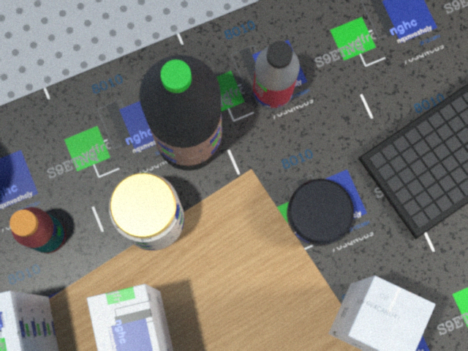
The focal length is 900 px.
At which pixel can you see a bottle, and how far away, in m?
(37, 230), 1.056 m

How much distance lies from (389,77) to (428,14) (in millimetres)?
105

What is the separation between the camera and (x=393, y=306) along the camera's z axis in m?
0.975

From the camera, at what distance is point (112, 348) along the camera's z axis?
3.096ft

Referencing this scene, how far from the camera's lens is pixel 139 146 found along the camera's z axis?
1.202 meters

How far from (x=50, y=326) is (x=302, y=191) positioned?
362mm

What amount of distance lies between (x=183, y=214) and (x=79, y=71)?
105.3 cm

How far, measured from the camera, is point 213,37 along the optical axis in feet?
4.028

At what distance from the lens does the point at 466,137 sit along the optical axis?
1190 millimetres

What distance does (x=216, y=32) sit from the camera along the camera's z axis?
4.032ft

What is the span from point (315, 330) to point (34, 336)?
35.9 centimetres

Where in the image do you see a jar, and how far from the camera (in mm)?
(147,211), 1038 mm

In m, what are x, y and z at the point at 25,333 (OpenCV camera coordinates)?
(-0.229, 0.174, 0.992)

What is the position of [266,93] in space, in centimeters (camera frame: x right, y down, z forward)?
(4.1, -10.3, 113.2)

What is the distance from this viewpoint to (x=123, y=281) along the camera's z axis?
3.844 feet

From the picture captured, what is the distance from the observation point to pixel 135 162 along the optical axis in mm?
1199

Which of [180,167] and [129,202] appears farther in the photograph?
[180,167]

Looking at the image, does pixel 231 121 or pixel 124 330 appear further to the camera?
pixel 231 121

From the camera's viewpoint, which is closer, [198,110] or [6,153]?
[198,110]
